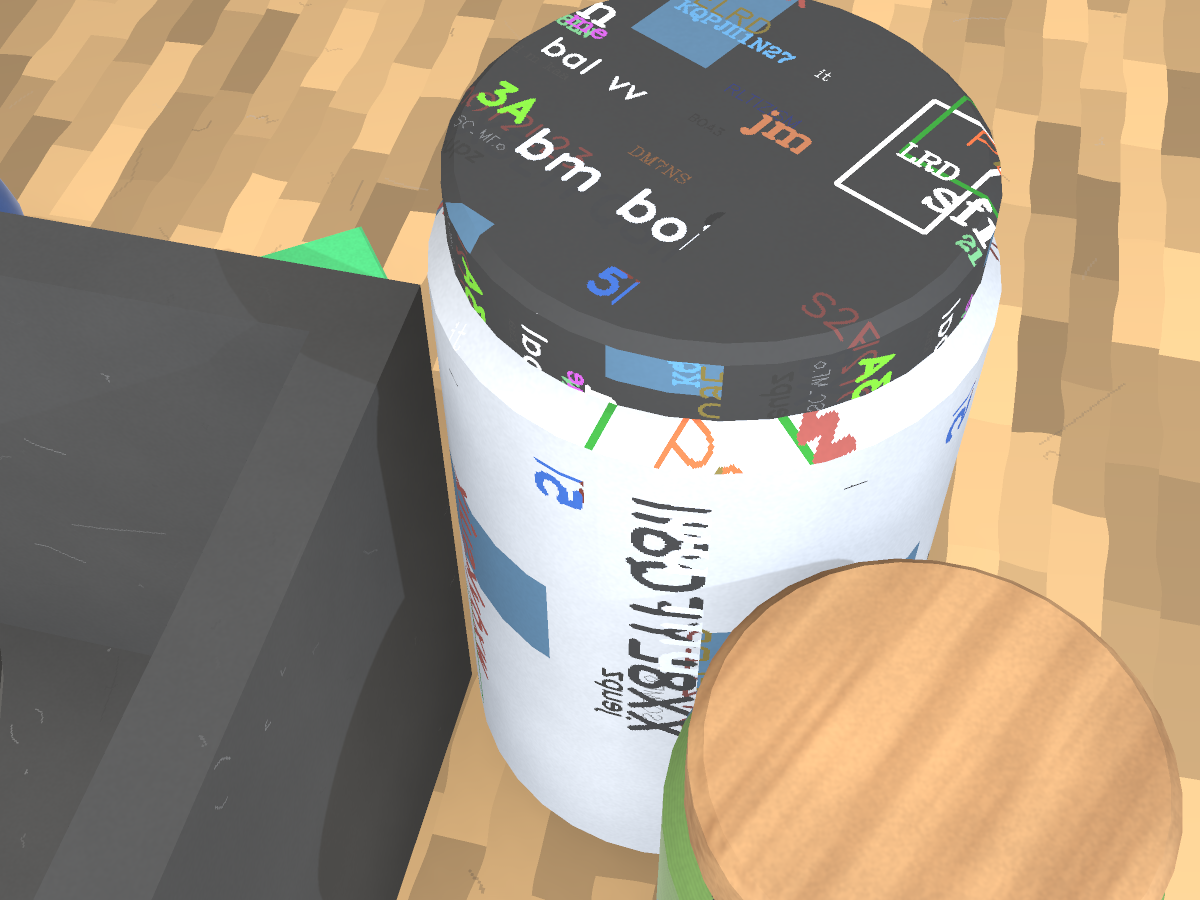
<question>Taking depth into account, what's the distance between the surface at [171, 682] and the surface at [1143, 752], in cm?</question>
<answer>I get 12.6 cm.</answer>
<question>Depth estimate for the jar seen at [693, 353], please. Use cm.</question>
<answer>19.5 cm.</answer>
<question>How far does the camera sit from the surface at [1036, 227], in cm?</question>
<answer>42.2 cm.</answer>
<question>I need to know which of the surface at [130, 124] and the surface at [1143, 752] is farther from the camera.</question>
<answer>My answer is the surface at [130, 124].</answer>
